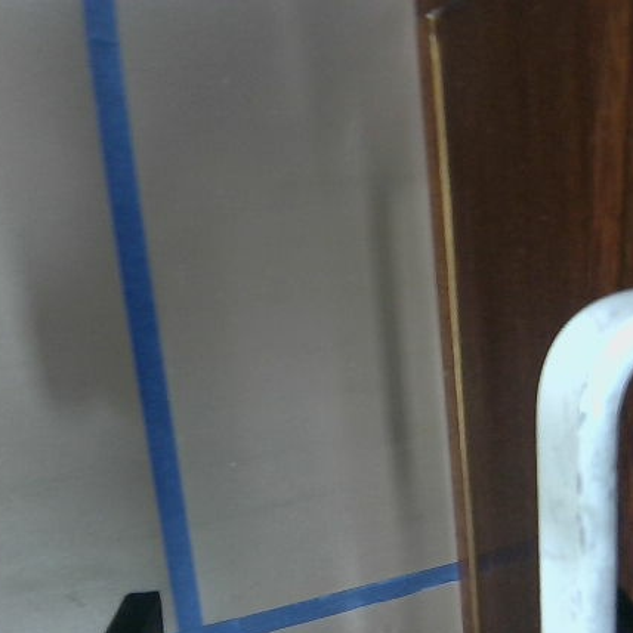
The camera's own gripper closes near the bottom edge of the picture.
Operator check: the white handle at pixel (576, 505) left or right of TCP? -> Aligning the TCP with the white handle at pixel (576, 505) requires a shift to the right.
